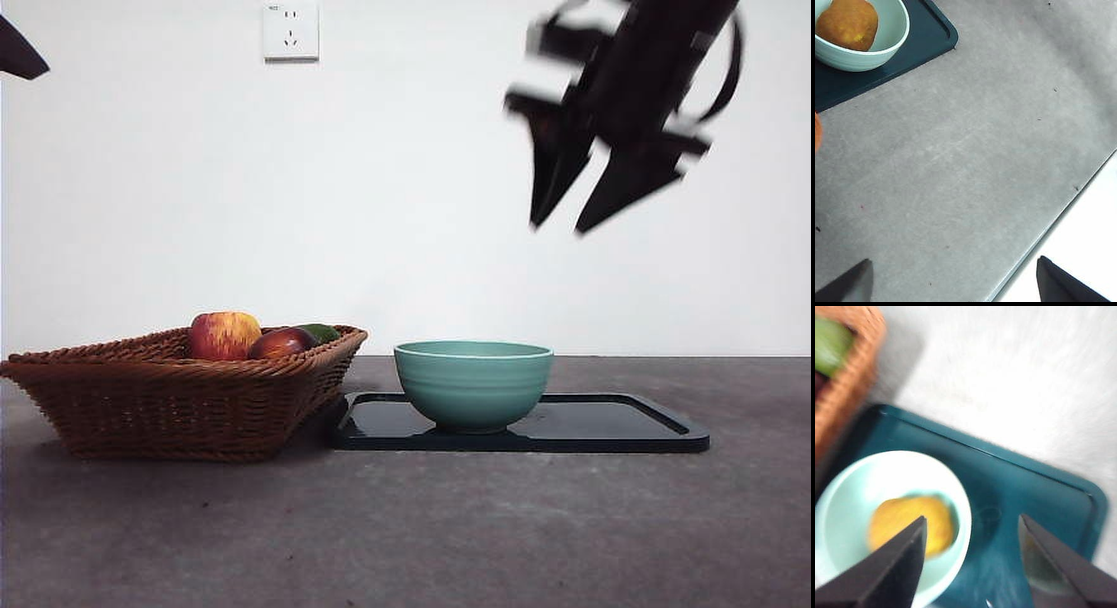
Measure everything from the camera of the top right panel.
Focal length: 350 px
Q1. The golden oval fruit at pixel (847, 23), left or right of the fingertips, and how much?
A1. Left: 4.3 in

Q2. To point directly at the golden oval fruit at pixel (847, 23), which way does the arm need to shift in the wrist camera view, upward or downward?
A2. Up

Q3. how far till the fingertips are even with the golden oval fruit at pixel (847, 23)
A3. 10.8 in

